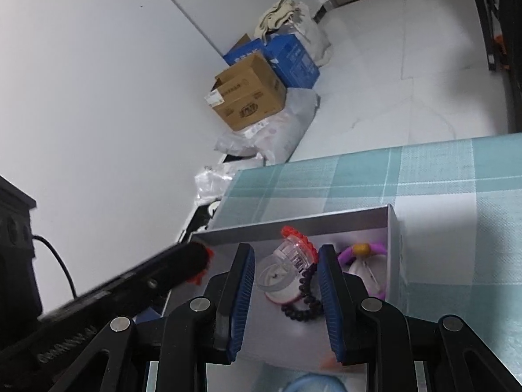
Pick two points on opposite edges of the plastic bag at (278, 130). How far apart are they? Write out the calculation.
Actual size ≈ 39.5 cm
Endpoints: (242, 156), (318, 103)
Size in the image = √((318 − 242)² + (156 − 103)²) = 93 px
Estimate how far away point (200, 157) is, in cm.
112.1
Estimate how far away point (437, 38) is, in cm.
101.2
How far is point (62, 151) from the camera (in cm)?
67.2
